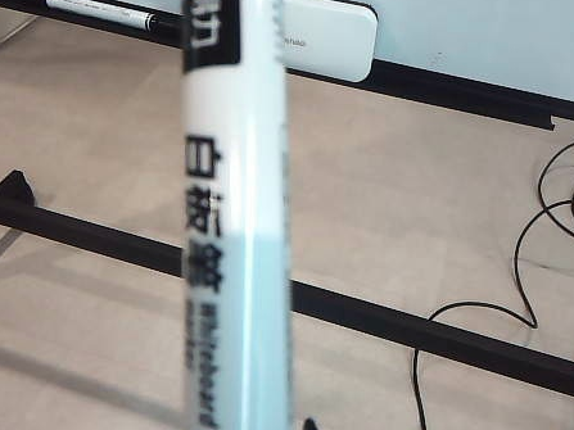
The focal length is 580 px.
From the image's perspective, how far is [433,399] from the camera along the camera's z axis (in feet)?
3.273

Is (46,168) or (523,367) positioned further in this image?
(46,168)

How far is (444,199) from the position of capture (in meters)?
1.341

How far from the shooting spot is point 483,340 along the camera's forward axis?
0.698 m

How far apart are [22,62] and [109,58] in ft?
0.806

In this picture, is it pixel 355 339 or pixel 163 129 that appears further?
pixel 163 129

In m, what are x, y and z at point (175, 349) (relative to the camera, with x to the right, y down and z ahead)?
(-0.201, 0.243, 1.068)

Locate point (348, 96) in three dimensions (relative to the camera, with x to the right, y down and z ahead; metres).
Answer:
(0.174, -0.333, 1.631)

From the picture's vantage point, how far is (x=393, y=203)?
133.1 cm

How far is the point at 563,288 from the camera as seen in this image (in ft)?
3.812

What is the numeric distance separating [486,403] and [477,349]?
356mm

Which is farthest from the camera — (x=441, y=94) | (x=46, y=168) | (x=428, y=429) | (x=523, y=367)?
(x=46, y=168)

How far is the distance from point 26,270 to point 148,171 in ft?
1.165

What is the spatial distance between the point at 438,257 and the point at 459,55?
0.814 m

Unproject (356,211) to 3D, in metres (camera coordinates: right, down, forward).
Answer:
(0.157, -0.009, 1.314)

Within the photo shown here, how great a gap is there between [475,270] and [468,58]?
818 mm

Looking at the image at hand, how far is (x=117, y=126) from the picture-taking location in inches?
60.13

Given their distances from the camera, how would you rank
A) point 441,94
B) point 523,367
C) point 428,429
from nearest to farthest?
1. point 441,94
2. point 523,367
3. point 428,429

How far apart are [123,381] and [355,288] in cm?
45.9

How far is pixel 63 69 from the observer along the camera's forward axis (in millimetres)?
1712

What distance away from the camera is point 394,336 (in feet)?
2.384

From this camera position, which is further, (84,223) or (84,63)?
(84,63)

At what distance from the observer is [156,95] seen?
162.8 centimetres
